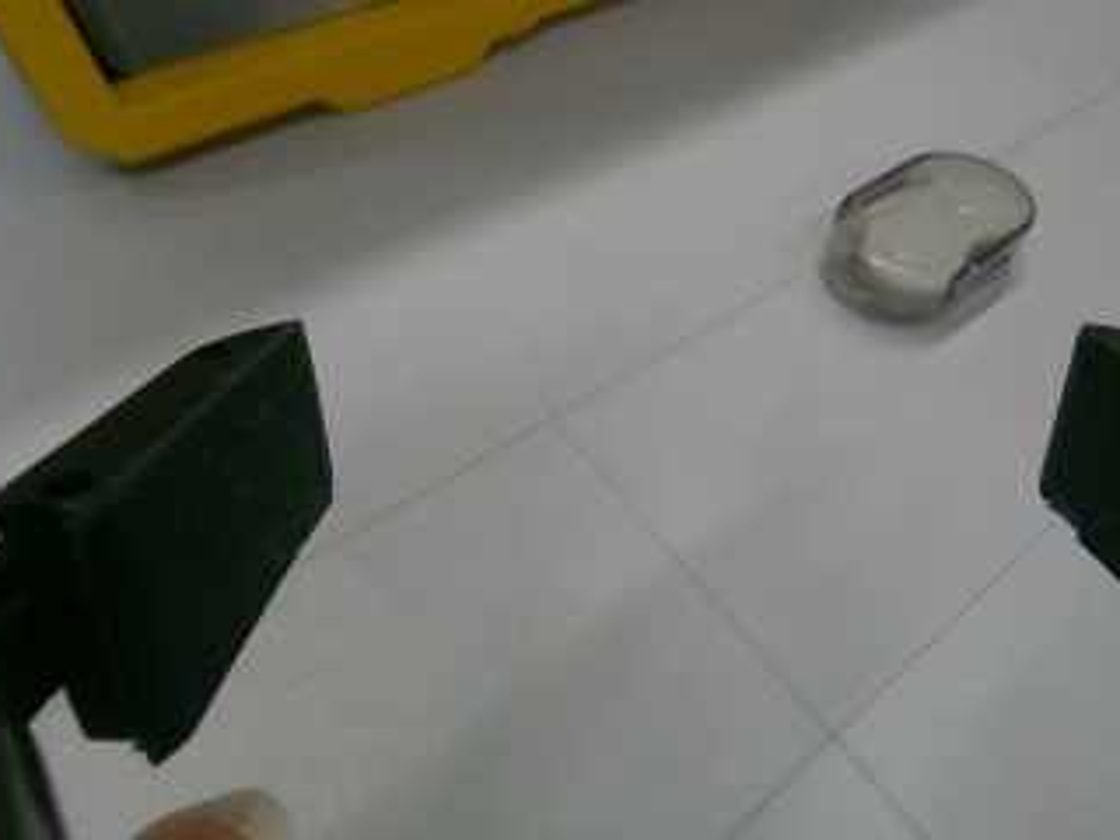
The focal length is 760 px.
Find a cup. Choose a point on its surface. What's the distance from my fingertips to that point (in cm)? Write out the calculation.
Where the fingertips would meet: pixel (669, 386), depth ≈ 10.8 cm
Cup: pixel (925, 236), depth ≈ 20.4 cm
Ahead = object depth − fingertip depth = 20.4 − 10.8 = 9.6 cm
Right of the fingertips ≈ 7.3 cm
Down from the fingertips ≈ -4.5 cm
Distance = √(ahead² + right² + down²) = √(9.6² + 7.3² + (-4.5)²) = 12.9 cm
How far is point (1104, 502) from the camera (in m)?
0.084
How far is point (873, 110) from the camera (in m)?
0.266
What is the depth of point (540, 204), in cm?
22.7
